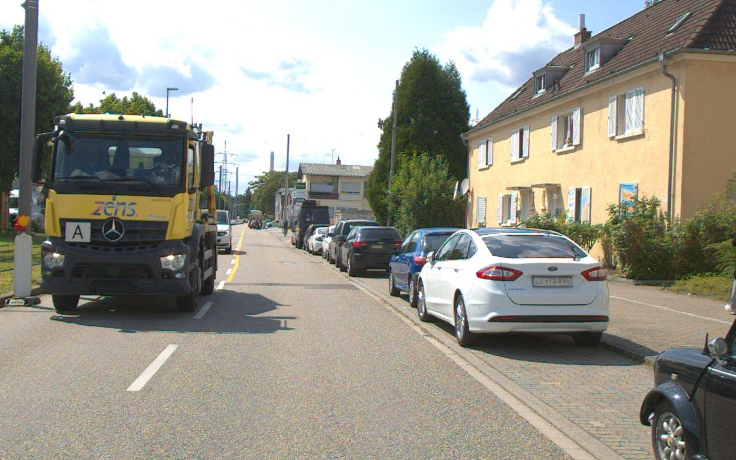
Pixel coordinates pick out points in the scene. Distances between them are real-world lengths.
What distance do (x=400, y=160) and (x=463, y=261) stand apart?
157ft

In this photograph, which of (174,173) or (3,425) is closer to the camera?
(3,425)

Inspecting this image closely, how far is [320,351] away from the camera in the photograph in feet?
33.7

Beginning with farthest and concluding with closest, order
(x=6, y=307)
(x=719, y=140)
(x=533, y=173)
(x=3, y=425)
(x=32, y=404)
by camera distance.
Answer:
1. (x=533, y=173)
2. (x=719, y=140)
3. (x=6, y=307)
4. (x=32, y=404)
5. (x=3, y=425)

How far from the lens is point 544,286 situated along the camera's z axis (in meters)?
10.2

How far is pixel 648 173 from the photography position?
1046 inches

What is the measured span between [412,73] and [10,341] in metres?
52.1

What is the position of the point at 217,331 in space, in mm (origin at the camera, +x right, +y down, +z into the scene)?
(-2134, 1371, 11993)

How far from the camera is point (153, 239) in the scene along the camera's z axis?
539 inches

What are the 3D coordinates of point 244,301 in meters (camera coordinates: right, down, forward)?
(-2.42, 1.34, 16.64)

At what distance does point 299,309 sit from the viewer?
50.3 ft

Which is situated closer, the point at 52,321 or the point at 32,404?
the point at 32,404

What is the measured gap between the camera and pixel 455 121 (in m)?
61.9

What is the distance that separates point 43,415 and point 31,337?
15.6ft

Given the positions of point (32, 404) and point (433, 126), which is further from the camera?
point (433, 126)

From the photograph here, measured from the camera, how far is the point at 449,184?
168 ft

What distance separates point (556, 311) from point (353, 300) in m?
7.56

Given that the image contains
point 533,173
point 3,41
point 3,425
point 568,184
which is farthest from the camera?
point 3,41

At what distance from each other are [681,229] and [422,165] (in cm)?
3456

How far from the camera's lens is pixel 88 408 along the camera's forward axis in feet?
22.6

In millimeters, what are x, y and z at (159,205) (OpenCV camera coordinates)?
(-3390, -376, 13723)

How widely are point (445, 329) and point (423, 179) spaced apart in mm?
38445

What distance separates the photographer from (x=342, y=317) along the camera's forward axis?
14149 mm
